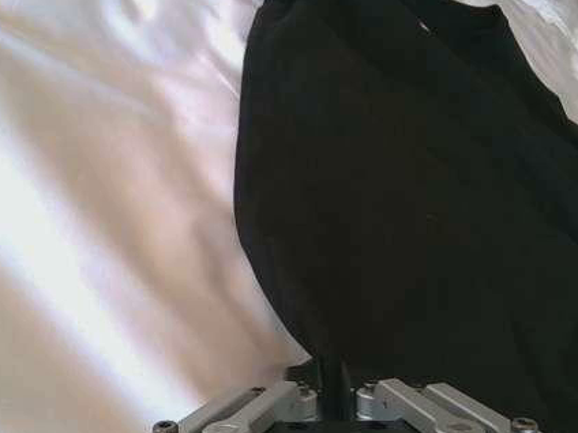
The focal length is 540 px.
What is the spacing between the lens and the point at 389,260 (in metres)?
0.30

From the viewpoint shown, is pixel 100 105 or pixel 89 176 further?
pixel 100 105

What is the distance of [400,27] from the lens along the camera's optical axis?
1.653 ft

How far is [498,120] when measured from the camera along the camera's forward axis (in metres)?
0.48

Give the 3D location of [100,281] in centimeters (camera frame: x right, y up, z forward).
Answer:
(-6.3, -2.2, 17.8)

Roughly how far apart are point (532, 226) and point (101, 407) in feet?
1.10

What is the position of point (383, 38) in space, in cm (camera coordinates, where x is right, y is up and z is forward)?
(8.5, 15.9, 49.1)

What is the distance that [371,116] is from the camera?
1.234ft

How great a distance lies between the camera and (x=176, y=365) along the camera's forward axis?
0.17m

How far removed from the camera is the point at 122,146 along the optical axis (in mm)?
238

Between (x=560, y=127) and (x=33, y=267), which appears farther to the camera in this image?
(x=560, y=127)

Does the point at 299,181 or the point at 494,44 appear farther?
the point at 494,44

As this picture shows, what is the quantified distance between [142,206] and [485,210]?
0.858ft

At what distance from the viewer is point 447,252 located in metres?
0.33

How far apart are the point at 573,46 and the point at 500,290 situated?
41.26 inches

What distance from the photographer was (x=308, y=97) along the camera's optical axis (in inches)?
13.48

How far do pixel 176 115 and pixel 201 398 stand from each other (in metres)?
0.16
